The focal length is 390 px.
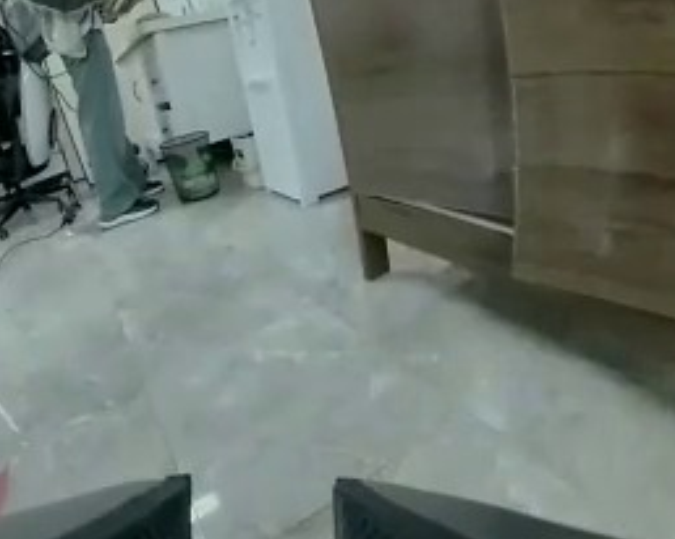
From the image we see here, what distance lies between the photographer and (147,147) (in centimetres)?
232.1

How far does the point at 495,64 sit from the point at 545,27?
0.12 meters

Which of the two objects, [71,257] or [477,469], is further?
[71,257]

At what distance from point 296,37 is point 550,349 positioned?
1.16 meters

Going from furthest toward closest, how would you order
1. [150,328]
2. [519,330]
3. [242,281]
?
[242,281] → [150,328] → [519,330]

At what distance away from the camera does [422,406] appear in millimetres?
602

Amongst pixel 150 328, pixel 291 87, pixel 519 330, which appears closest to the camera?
pixel 519 330

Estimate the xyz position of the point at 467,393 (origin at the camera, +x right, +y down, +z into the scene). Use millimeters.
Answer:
(210, 193, 615)

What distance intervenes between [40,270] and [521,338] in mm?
1629

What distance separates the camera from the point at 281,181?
4.905 feet

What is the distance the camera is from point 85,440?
568 mm

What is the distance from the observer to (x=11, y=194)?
2.08m

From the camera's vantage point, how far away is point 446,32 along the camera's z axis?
52.9cm

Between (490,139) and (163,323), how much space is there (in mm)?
776

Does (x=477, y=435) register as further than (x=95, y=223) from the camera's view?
No

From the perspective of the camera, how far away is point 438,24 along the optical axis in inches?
20.97

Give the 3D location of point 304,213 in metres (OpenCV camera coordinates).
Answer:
(-0.110, -0.197, 1.374)

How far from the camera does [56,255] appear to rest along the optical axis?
141.9cm

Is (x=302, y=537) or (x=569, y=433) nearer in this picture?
(x=302, y=537)

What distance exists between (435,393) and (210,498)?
379 mm

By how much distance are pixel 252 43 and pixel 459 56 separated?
3.253ft

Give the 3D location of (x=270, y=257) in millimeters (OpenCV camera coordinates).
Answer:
(-187, -35, 1110)

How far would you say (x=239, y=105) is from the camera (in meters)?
1.88
